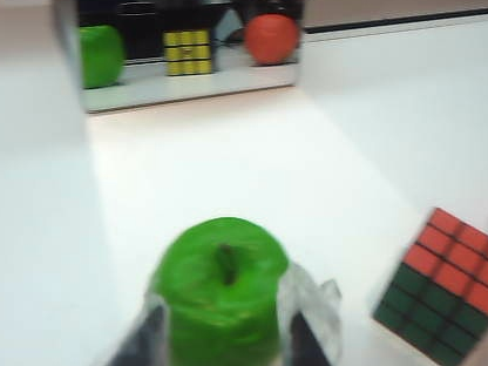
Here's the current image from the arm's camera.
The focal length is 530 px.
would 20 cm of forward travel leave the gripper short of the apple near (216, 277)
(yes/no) no
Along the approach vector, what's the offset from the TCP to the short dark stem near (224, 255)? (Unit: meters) 0.132 m
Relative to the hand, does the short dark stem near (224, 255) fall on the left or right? left
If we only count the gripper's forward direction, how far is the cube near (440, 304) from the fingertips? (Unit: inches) 5.6 in
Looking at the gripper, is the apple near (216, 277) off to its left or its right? left
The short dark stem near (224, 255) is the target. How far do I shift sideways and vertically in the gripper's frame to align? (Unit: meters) left 0.018 m / down 0.109 m
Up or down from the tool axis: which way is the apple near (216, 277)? down
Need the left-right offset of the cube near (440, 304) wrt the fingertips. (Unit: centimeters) right 9.7 cm
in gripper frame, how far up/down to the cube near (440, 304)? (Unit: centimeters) down 15.5 cm
